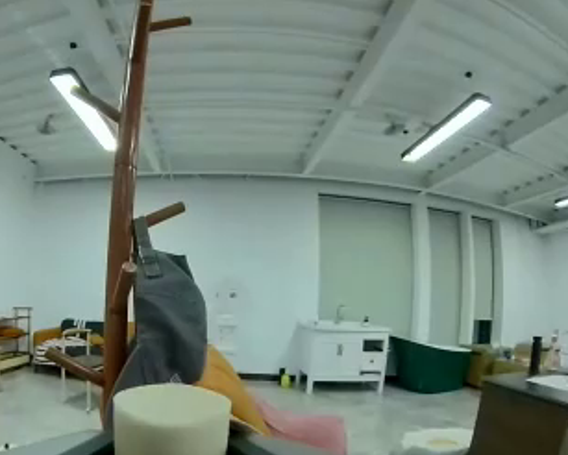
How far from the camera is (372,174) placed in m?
4.011

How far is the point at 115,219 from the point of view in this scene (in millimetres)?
325

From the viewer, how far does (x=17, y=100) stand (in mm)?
1851

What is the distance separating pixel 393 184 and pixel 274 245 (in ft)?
6.034

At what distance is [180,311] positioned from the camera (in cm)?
30.3

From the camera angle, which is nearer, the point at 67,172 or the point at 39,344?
the point at 39,344

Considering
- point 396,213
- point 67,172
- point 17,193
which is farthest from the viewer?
point 396,213

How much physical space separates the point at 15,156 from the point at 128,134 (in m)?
3.856

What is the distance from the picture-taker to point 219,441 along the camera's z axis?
0.250 ft

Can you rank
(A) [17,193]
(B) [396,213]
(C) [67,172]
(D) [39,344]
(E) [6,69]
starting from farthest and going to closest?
(B) [396,213], (C) [67,172], (A) [17,193], (D) [39,344], (E) [6,69]

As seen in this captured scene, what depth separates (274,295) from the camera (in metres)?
3.423

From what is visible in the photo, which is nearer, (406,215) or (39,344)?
(39,344)

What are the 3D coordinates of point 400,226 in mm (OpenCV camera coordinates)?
(1653, -49, 4208)

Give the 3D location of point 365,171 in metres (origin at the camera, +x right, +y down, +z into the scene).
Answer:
(1.086, -0.752, 3.996)

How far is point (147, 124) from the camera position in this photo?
268.8 cm

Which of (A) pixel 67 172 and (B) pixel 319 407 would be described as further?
(A) pixel 67 172

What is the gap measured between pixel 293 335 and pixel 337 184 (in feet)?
6.853

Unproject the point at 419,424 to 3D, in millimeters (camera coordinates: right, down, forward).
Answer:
(1341, 1616, 2188)

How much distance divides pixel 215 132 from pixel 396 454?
3258mm

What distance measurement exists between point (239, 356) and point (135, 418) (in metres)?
3.430

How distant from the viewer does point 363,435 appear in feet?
6.349

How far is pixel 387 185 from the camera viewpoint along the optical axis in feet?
13.322

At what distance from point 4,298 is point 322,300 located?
13.312ft
